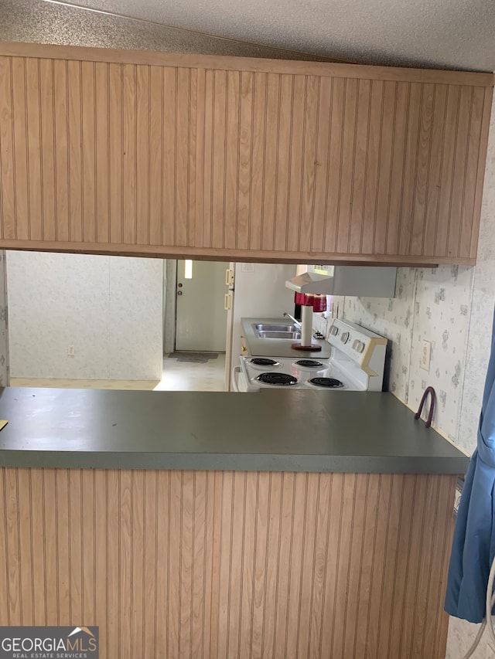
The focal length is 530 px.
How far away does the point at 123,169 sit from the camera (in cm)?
166

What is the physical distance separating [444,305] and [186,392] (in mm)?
1113

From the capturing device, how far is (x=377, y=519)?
1.74 metres

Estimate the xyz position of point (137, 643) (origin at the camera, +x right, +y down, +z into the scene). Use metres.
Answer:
(-0.37, 1.06, 1.80)

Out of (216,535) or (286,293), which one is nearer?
(216,535)

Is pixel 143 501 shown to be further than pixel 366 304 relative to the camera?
No

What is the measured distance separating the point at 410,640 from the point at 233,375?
7.01 ft

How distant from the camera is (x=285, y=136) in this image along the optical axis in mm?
1681

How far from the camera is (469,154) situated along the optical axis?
5.57 ft

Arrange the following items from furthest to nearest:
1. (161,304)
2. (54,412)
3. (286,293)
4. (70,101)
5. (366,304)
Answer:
1. (161,304)
2. (286,293)
3. (366,304)
4. (54,412)
5. (70,101)

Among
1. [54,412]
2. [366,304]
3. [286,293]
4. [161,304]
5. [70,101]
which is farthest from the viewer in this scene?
[161,304]

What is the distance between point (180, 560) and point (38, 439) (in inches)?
24.1

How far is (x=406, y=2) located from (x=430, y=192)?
1.91 feet

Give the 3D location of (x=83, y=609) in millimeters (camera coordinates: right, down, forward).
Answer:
(-546, 933, 1771)

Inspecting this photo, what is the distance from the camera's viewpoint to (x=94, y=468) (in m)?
1.66

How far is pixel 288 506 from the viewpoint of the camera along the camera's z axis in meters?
1.73

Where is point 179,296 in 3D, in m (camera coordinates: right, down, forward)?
(-0.95, -0.47, 7.49)

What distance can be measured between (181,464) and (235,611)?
0.57m

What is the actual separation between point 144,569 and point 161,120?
145 centimetres

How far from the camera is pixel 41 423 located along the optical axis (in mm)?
1846

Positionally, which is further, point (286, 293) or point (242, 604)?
point (286, 293)

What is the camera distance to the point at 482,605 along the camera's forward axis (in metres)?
1.35

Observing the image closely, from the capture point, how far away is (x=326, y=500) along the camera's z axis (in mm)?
1723
